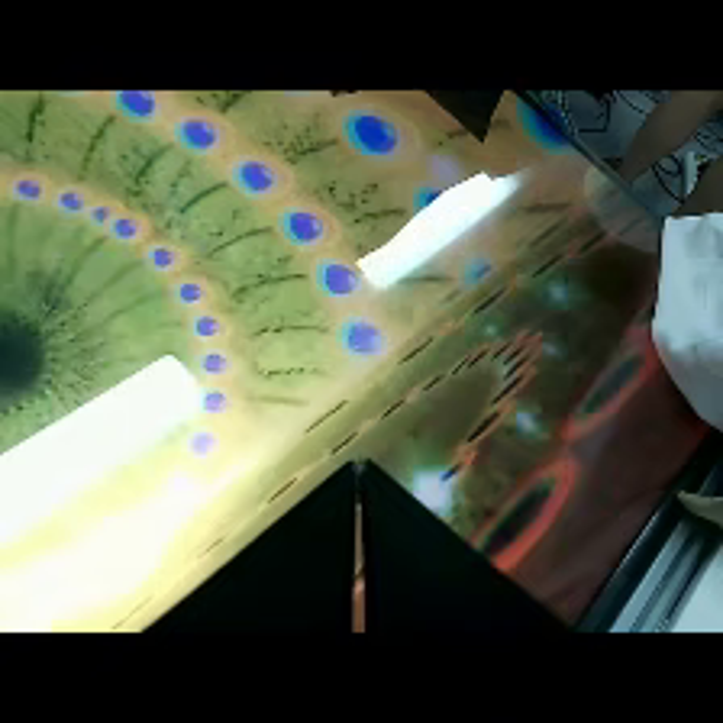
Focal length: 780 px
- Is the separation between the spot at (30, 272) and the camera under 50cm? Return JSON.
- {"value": false}
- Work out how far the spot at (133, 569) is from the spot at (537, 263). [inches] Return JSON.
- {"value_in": 22.4}
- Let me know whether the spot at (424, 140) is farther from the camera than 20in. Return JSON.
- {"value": true}
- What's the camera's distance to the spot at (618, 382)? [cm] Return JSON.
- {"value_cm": 84.4}
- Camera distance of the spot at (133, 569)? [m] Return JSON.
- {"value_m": 0.576}
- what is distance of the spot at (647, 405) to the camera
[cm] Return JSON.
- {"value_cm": 84.3}
